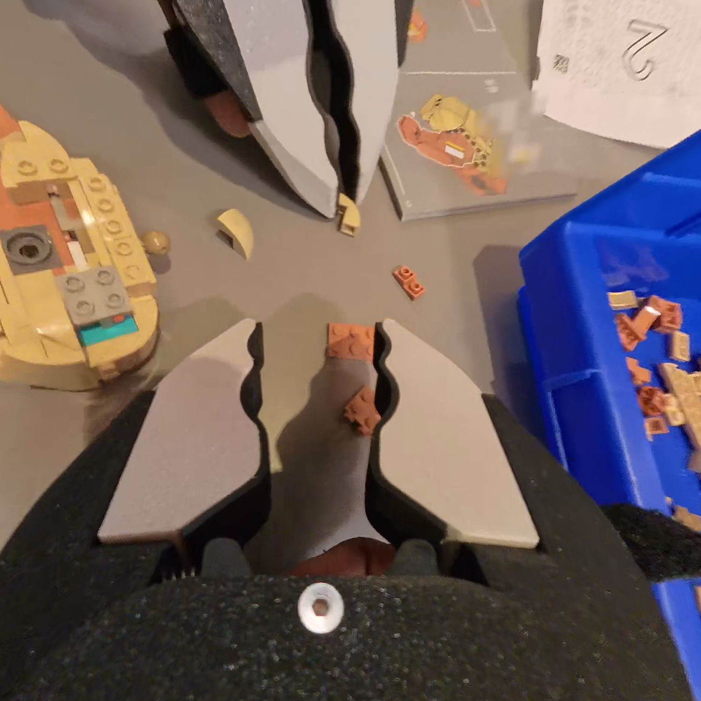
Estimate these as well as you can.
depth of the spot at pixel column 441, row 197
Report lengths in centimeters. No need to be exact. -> 21
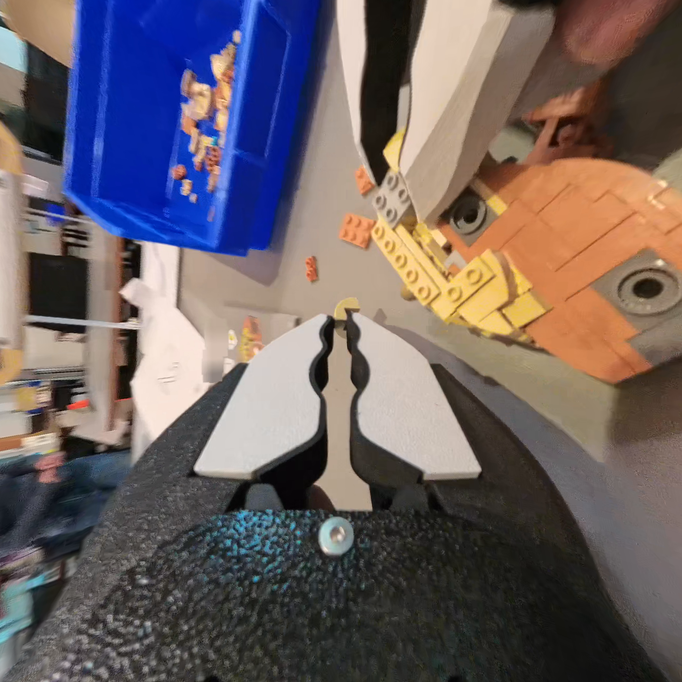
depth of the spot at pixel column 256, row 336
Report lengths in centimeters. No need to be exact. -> 25
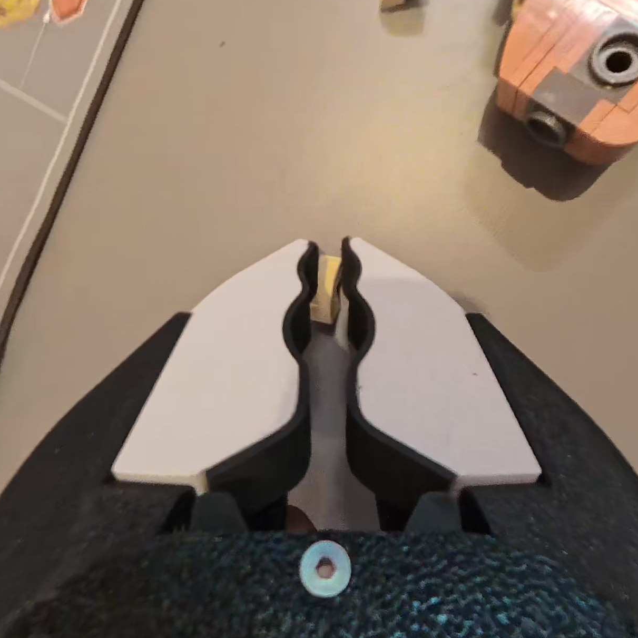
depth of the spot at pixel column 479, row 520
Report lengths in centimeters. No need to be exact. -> 6
